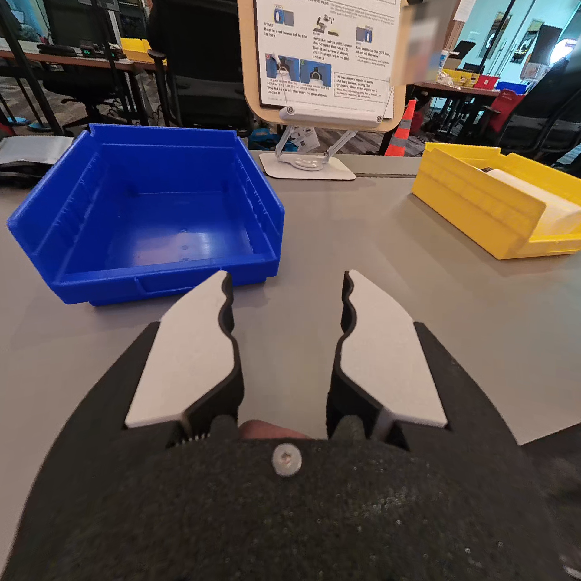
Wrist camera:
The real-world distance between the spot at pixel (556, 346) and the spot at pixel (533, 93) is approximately two thousand nine hundred eighty-one millimetres.
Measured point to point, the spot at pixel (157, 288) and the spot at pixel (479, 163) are seven hundred thirty-one millimetres apart.
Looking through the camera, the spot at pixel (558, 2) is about four thousand three hundred twenty-five millimetres away.
